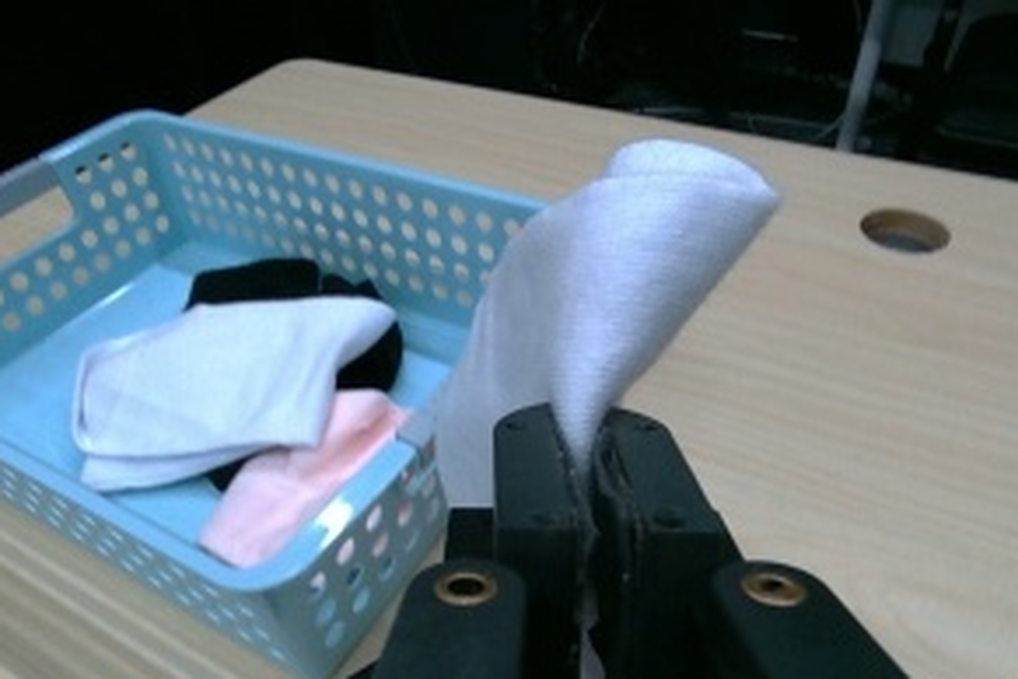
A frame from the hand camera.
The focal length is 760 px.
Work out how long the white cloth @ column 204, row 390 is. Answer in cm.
13.7 centimetres
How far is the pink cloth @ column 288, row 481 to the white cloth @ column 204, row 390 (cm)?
6.1 centimetres
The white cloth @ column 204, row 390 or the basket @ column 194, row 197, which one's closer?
The white cloth
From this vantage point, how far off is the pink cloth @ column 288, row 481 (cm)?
31.1 centimetres
